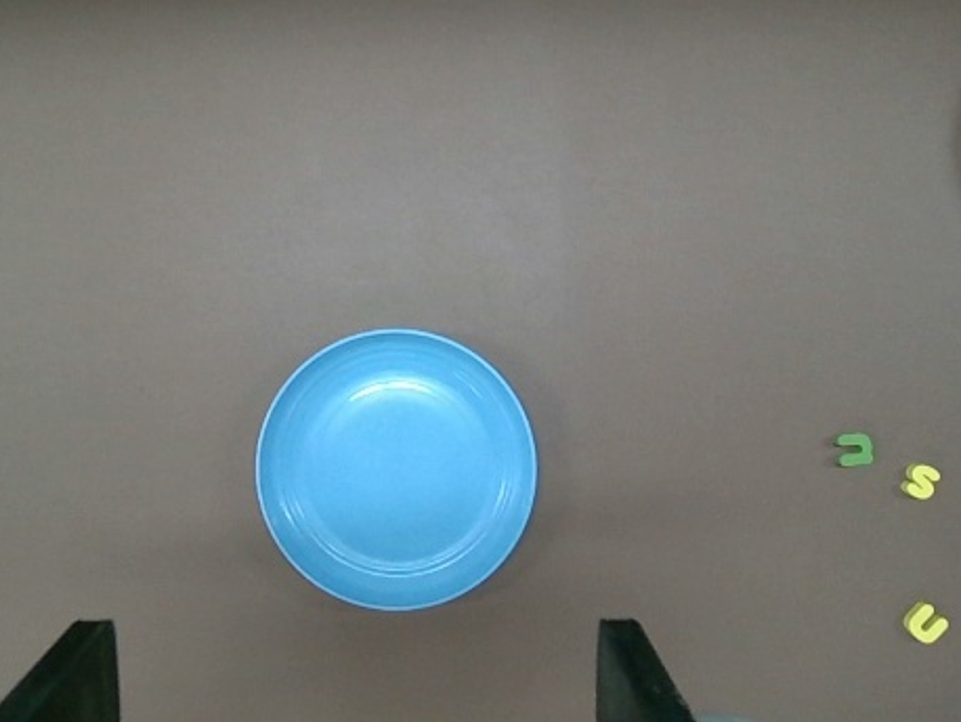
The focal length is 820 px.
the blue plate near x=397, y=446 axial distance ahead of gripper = 42.1 centimeters
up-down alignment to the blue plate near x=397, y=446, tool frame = down by 6.0 centimeters
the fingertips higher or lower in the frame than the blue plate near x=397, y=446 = lower
